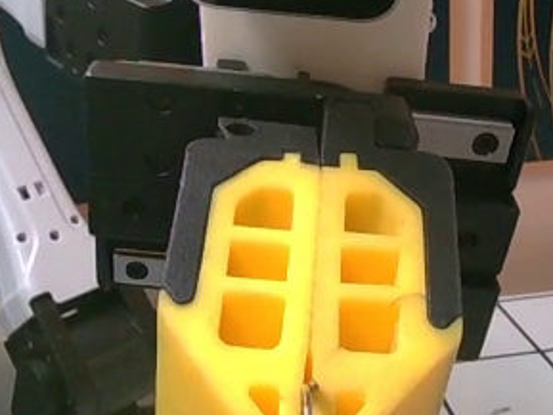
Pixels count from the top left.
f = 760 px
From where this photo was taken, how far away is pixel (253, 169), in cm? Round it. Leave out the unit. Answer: 15
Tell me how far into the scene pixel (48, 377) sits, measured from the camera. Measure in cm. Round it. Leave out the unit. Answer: 40
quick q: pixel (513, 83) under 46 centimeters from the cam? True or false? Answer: false
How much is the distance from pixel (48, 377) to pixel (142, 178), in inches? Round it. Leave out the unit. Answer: 11
